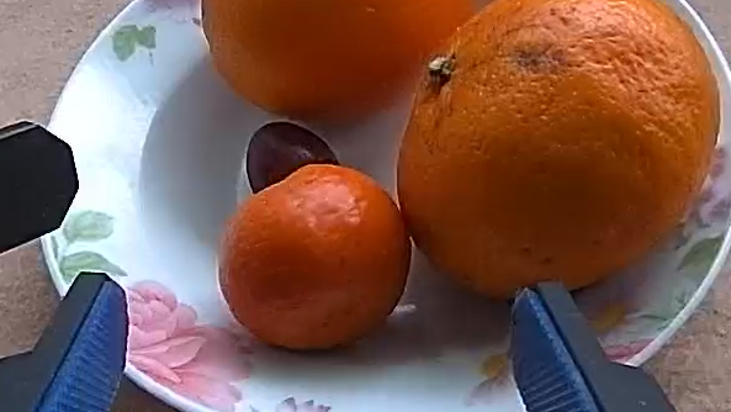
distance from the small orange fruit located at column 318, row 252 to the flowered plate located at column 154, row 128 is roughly 8 centimetres
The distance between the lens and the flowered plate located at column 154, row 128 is 21 centimetres.
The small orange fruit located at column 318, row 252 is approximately 4 centimetres in width.
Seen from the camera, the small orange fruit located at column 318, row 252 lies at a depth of 15 centimetres.
